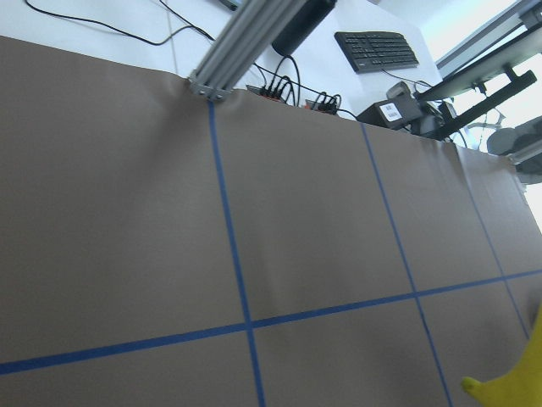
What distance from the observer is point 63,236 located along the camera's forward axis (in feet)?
1.444

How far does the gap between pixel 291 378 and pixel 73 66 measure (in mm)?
517

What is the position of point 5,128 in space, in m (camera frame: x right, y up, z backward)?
(-0.305, 0.088, -0.450)

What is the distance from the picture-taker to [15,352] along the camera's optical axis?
37.4 cm

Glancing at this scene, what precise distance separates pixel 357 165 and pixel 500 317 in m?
0.508

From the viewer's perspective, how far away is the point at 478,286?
91.9 cm

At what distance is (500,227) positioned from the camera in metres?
1.117

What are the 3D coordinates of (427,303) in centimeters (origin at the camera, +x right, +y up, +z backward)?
(30.9, -19.3, -77.7)

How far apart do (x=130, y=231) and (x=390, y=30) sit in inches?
53.63

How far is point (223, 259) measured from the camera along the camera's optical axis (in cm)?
54.8

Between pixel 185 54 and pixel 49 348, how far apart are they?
62.6 cm

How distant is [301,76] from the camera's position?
1018 millimetres

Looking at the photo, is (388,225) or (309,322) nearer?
(309,322)

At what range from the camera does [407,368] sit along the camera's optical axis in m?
0.675

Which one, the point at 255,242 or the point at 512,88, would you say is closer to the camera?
the point at 255,242

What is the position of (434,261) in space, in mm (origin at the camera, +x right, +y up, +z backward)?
(355, -121, -852)

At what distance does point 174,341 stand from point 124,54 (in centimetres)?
53.5

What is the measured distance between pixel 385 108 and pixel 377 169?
0.292 metres

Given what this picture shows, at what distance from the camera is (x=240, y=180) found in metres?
0.624

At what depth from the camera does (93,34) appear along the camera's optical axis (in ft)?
2.312

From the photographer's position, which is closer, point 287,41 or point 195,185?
point 195,185

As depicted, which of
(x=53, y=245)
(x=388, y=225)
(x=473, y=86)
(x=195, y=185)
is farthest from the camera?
(x=473, y=86)

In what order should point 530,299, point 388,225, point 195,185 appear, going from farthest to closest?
1. point 530,299
2. point 388,225
3. point 195,185
